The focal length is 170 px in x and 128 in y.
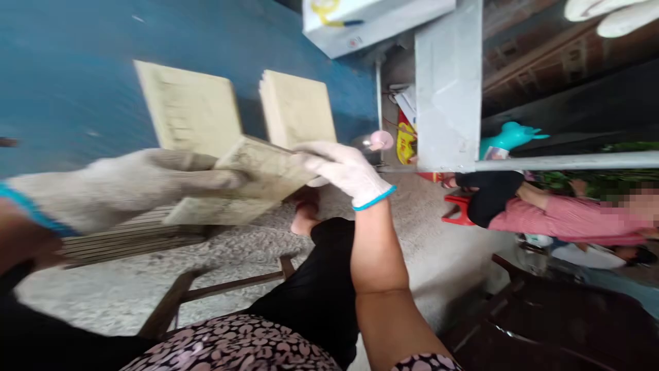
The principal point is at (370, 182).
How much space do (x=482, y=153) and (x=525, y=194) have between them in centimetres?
37.6

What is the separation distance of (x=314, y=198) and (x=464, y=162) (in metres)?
0.518

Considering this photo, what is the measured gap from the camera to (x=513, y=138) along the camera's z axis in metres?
0.989

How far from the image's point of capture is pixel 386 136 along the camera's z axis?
1.484ft

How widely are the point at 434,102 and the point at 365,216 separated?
36.2 cm

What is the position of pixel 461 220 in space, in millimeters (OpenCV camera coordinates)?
(593, 330, 1127)

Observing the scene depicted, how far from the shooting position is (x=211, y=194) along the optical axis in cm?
23.5

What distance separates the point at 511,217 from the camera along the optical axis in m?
0.919

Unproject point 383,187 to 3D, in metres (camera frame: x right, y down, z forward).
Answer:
(0.018, 0.010, 0.224)

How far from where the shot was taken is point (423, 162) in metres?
0.431

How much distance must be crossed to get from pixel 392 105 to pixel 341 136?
19.15 inches

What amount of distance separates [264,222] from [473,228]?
163.3 centimetres

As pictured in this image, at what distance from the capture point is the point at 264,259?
1.977 ft

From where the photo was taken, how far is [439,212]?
46.55 inches

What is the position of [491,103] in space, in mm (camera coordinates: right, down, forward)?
(763, -651, 1094)

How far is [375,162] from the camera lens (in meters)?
0.604

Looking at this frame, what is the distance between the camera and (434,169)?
1.342ft

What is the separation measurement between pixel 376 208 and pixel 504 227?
3.488 ft
